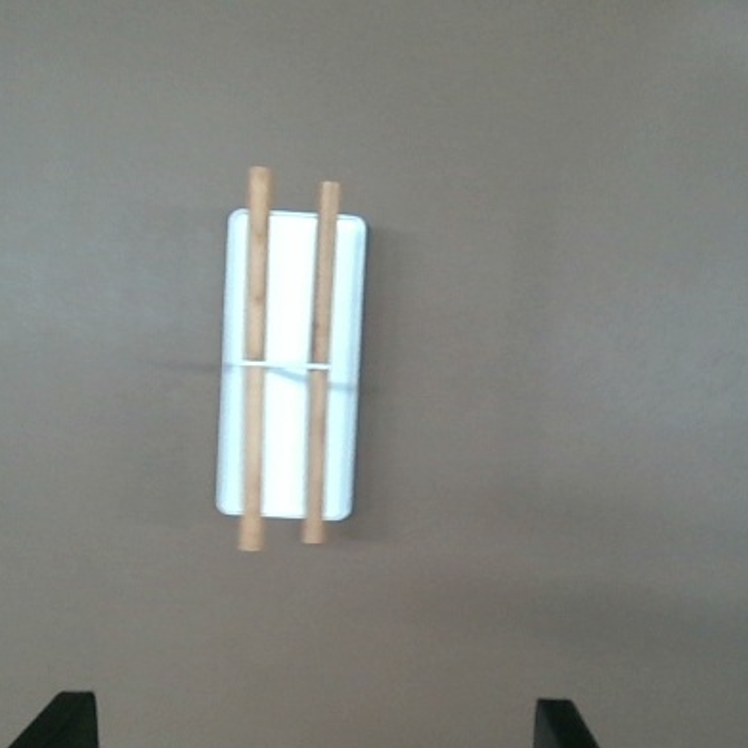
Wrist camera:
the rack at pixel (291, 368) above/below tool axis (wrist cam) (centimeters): 9.3 up
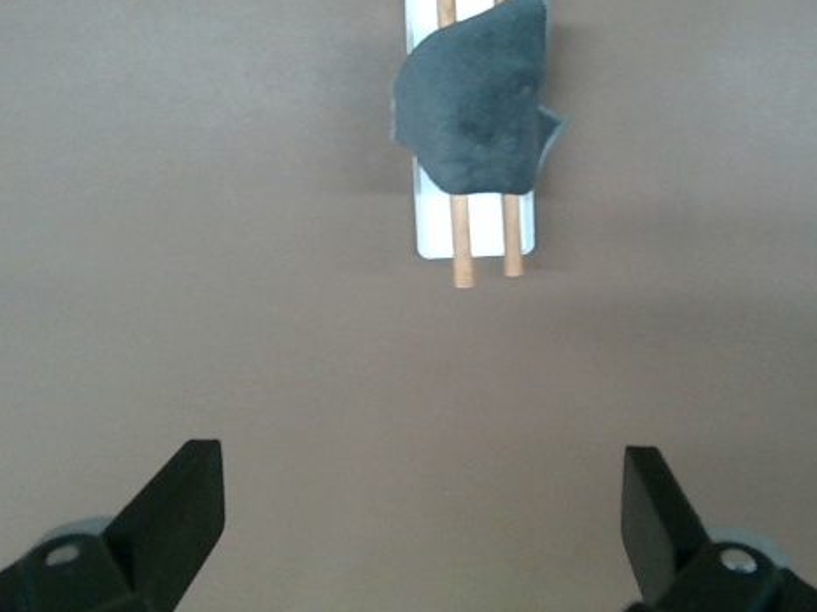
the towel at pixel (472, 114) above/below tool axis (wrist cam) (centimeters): 11.3 up
